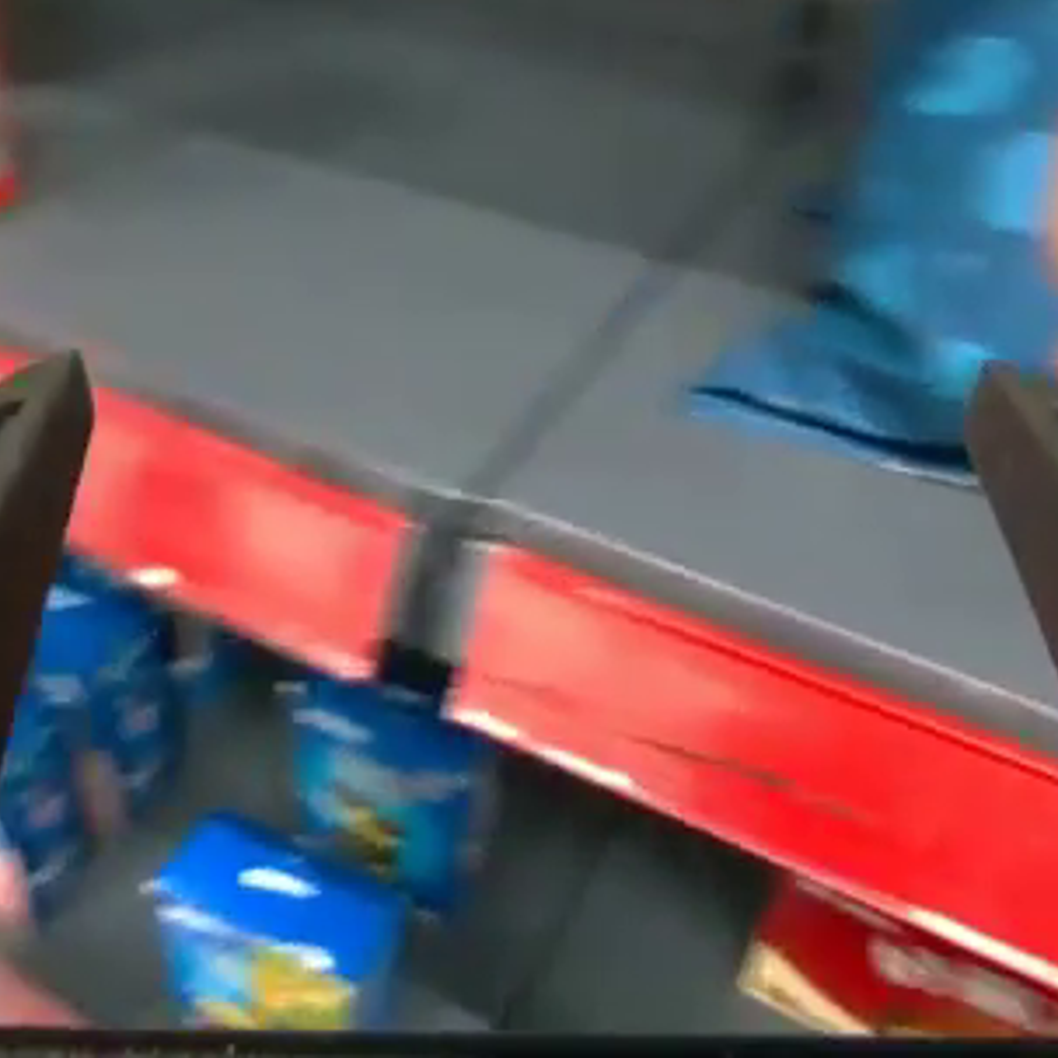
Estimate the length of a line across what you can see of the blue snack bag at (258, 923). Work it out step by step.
Real size ≈ 11.1 cm
Edges: (158, 923), (403, 923)
Size in pixels = 403 − 158 = 245 px
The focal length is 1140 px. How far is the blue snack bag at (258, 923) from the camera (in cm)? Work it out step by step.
Depth = focal length × real size / size in pixels = 1140 × 11.1 / 245 = 51.6 cm
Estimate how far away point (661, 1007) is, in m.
0.595
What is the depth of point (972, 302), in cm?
26.4
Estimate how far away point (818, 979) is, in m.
0.582
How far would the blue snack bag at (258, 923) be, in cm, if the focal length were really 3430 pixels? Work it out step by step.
Depth = focal length × real size / size in pixels = 3430 × 11.1 / 245 = 155.4 cm
